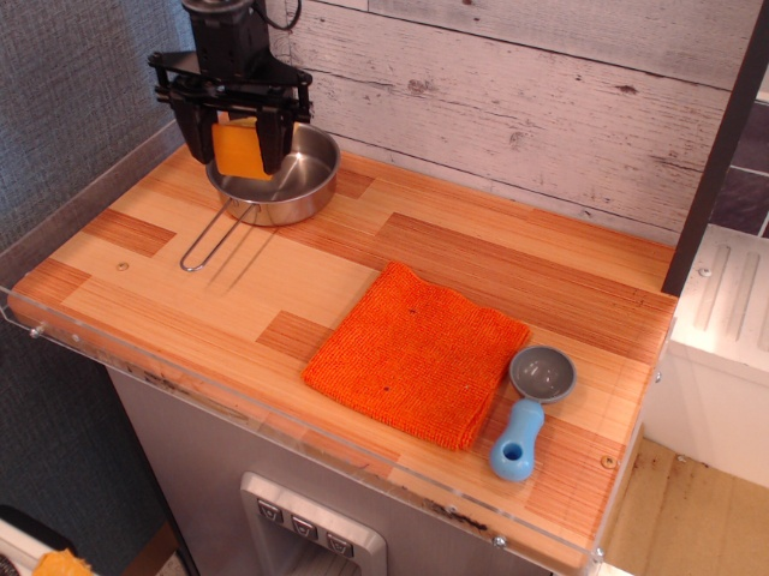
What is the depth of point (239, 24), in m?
0.409
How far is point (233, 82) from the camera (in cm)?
43.1
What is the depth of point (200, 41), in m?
0.418
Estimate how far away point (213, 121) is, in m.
0.485
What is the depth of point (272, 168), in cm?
47.0
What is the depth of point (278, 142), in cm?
45.2
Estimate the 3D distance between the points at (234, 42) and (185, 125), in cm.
7.2
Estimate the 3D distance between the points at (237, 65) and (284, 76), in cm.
2.8
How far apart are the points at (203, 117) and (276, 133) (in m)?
0.059
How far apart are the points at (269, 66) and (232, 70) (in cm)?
2.5
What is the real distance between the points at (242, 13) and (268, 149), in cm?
8.6
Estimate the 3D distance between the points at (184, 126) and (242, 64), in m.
0.064
